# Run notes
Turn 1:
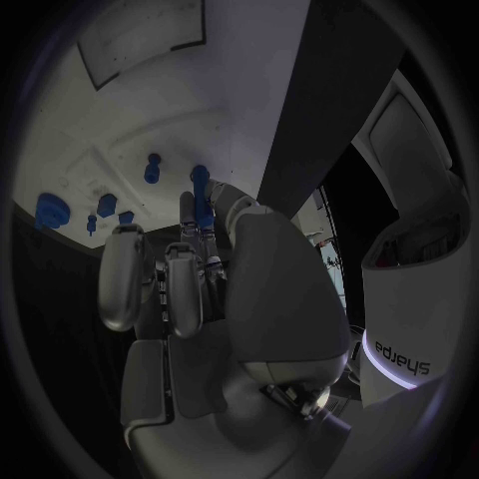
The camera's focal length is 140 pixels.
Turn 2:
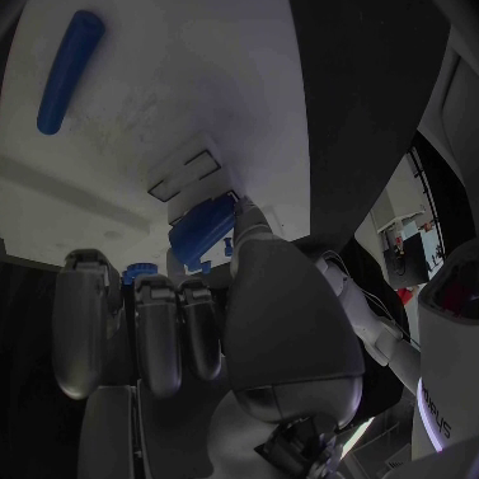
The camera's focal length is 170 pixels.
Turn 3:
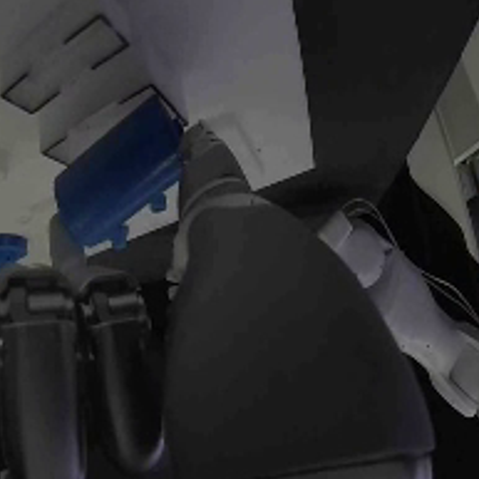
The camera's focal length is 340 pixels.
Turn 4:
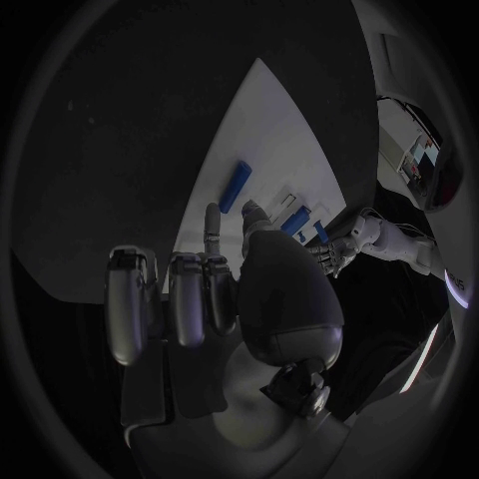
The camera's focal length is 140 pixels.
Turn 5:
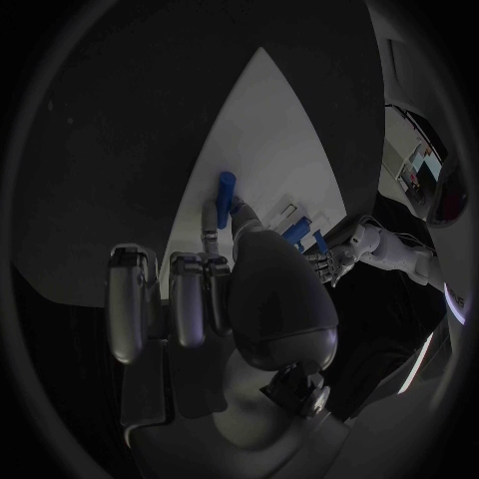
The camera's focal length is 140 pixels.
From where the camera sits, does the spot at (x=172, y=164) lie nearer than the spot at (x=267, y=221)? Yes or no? Yes
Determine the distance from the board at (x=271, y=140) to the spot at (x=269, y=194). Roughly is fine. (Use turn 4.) 7 centimeters
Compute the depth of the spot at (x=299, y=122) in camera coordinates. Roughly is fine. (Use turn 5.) 9 centimeters
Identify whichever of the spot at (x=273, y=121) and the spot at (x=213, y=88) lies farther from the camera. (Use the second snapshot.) The spot at (x=273, y=121)
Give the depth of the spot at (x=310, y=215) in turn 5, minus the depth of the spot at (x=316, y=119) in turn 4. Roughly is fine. 11 centimeters
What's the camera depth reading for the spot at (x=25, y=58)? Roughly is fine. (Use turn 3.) 10 centimeters
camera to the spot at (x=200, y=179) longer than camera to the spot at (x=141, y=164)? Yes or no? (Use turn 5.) Yes
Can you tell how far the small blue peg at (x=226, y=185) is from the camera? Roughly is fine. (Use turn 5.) 11 centimeters
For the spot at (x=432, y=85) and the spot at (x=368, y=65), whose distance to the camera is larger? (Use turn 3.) The spot at (x=432, y=85)
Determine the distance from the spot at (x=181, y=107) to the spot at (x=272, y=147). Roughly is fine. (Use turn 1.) 10 centimeters
